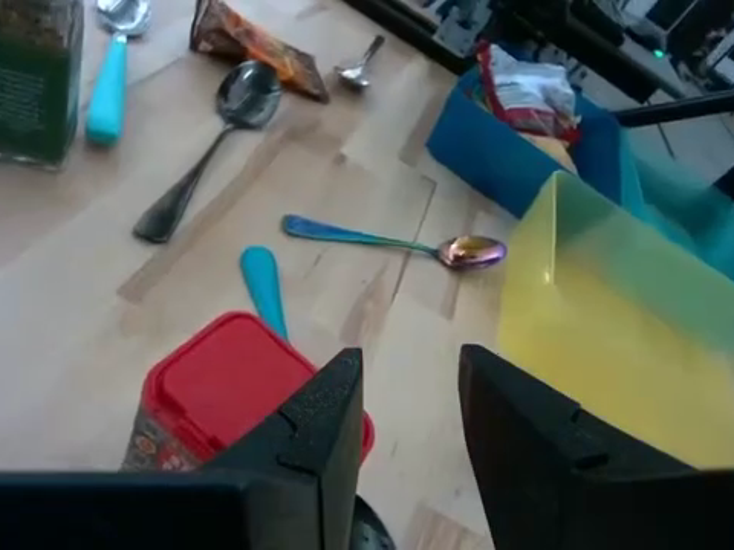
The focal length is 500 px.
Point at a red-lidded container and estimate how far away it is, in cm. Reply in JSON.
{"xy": [225, 381], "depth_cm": 14.8}
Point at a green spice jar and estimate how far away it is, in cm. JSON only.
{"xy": [20, 35], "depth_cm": 21.0}
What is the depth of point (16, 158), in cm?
25.4
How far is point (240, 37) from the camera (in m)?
0.400
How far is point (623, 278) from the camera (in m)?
0.470
